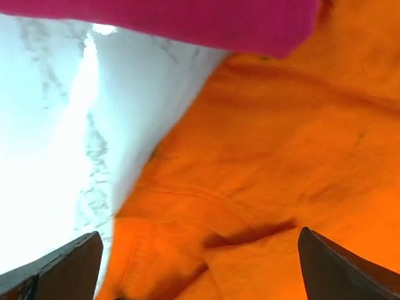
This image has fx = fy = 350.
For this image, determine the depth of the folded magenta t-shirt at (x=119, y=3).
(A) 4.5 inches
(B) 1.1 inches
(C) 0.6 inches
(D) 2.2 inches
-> A
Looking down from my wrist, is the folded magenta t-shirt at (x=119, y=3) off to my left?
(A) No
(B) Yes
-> B
